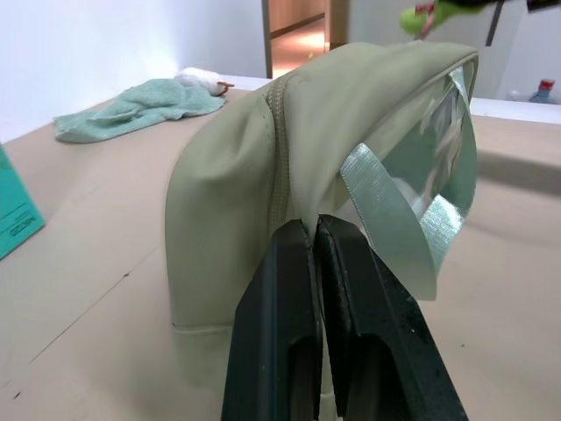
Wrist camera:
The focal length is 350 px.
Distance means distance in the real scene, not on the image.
The Euclidean distance from pixel [128, 97] to pixel [404, 207] measures 54.0cm.
The distance from the camera to pixel [128, 97] exceeds that to pixel [300, 140] by 43.8cm.
The range from the camera to pixel [404, 207] is 11.9cm.
distance from pixel [442, 75] to pixel [386, 205] is roughly 6.9cm
From the lens, pixel [52, 221] is about 34.3cm away.
